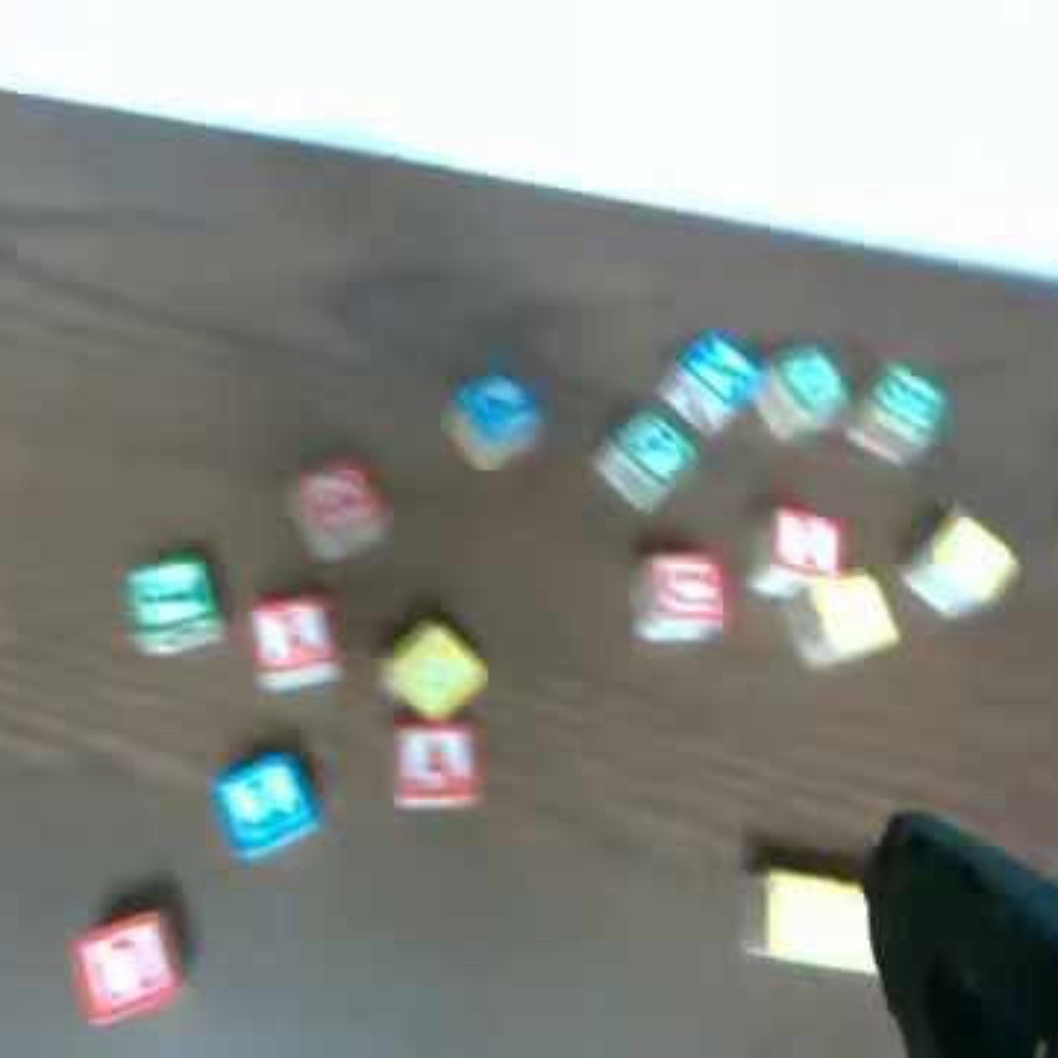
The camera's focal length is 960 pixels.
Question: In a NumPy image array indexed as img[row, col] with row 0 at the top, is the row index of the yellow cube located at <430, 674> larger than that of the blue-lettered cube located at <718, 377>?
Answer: yes

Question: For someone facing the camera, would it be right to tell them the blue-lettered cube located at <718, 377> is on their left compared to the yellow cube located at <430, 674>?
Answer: yes

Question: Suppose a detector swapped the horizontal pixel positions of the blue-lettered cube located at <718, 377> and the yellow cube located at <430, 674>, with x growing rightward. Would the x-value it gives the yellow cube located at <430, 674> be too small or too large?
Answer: too large

